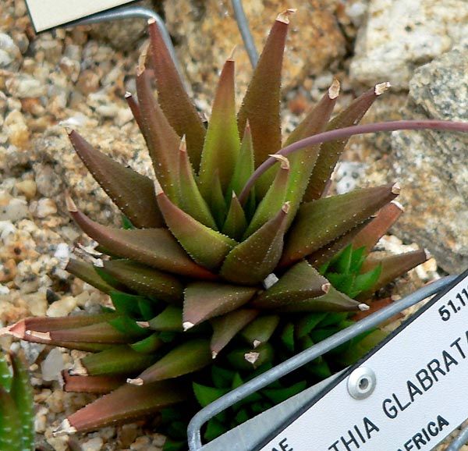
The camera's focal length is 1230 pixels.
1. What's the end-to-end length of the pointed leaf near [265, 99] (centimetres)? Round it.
End to end, the pointed leaf near [265, 99] spans about 4 cm.
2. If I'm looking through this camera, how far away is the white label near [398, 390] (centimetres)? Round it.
Seen from the camera, the white label near [398, 390] lies at a depth of 27 cm.
